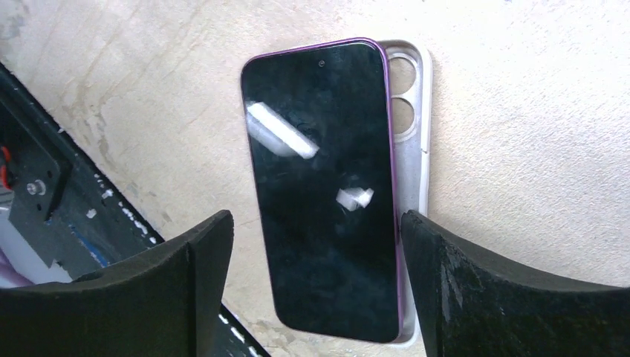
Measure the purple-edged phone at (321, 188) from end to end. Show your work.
Physical span ≈ 14.3 cm
Edges: (312, 46), (332, 334)
Apparent span = sqrt((332 - 312)^2 + (334 - 46)^2) = 289 px
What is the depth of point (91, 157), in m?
0.248
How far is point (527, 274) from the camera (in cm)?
7.7
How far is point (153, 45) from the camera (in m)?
0.198
